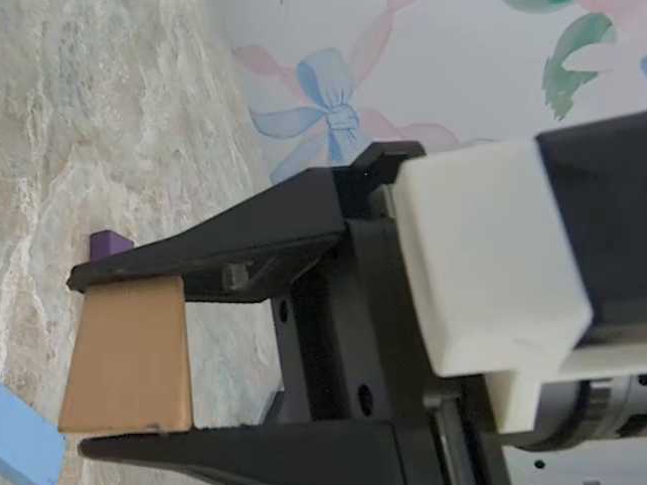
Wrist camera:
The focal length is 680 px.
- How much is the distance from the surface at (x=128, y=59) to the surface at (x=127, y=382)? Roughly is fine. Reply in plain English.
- Somewhere around 353mm.
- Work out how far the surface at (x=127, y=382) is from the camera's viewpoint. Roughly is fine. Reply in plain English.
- Roughly 173mm from the viewpoint.
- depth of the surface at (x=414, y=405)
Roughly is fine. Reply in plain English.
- About 190mm from the camera.
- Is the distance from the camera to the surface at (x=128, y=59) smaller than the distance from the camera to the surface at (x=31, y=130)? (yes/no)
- no
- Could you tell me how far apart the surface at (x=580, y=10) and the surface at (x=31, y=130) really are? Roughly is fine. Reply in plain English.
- Around 518mm, point to point.
